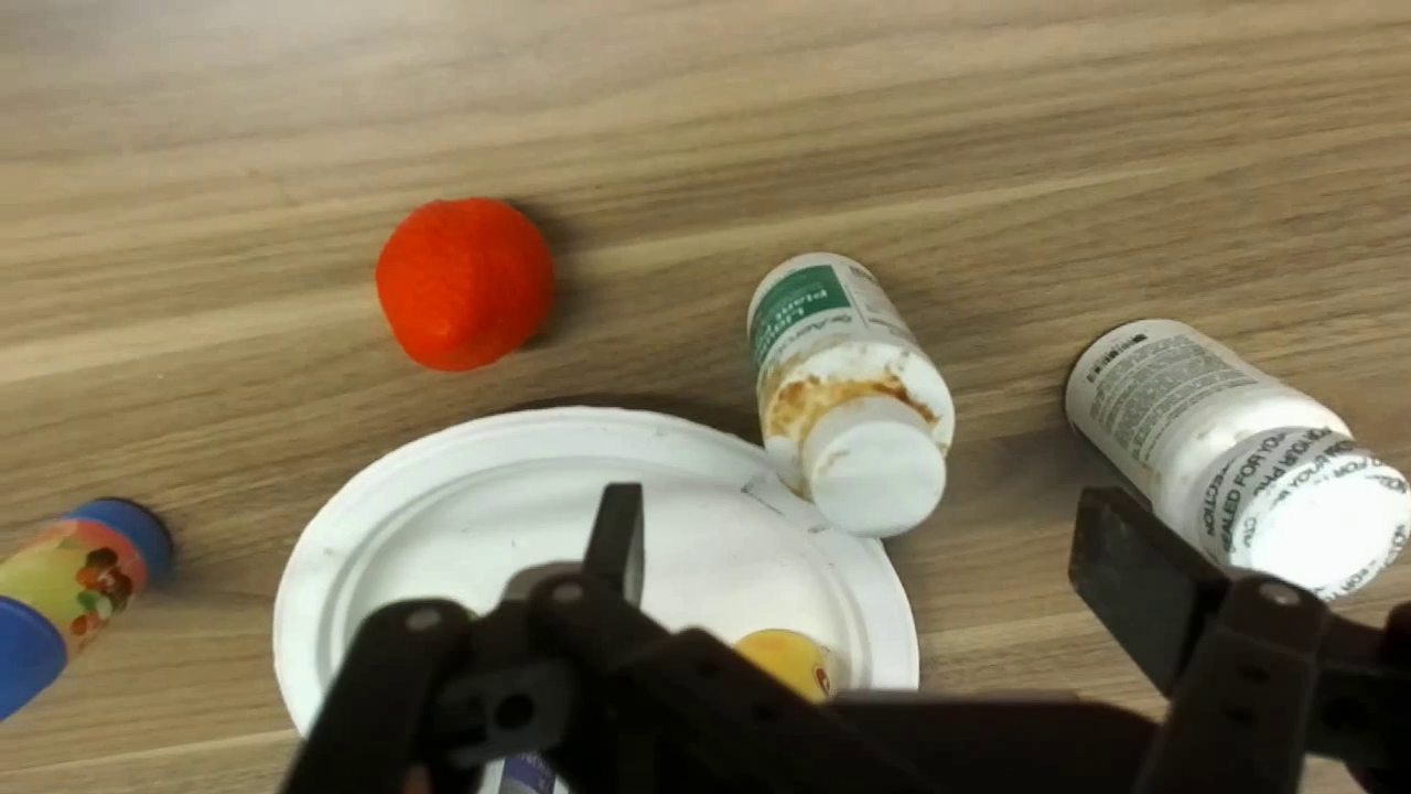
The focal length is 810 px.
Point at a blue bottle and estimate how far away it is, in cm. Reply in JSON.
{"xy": [87, 578], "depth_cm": 24.0}
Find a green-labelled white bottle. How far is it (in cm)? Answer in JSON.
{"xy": [855, 385], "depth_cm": 16.4}
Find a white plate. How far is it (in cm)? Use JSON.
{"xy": [529, 497], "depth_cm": 26.5}
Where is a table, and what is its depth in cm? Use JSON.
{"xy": [661, 142], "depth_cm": 22.4}
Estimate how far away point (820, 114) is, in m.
0.221
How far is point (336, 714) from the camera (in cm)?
9.0
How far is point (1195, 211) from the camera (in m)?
0.233
